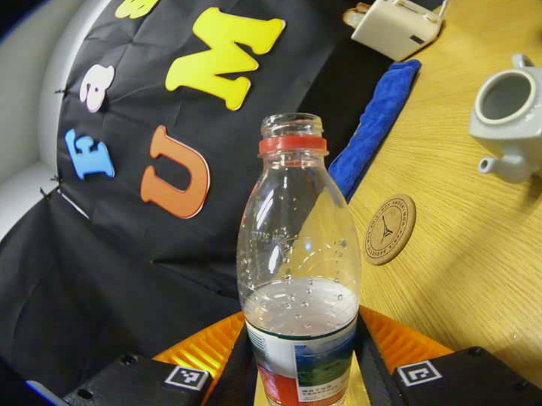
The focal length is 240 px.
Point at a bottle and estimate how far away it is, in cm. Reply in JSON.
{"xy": [297, 246], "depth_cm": 8.9}
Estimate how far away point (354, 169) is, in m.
0.436
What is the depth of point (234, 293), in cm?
75.5
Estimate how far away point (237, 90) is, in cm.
54.6
